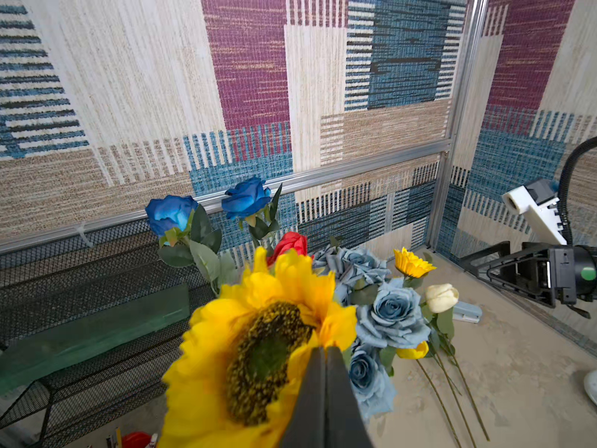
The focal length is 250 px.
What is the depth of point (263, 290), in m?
0.121
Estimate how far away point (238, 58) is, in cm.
44.0
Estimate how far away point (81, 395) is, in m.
0.484
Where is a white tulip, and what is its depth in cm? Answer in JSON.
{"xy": [441, 294], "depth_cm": 36.1}
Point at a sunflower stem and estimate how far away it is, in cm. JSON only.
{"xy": [428, 375], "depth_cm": 58.0}
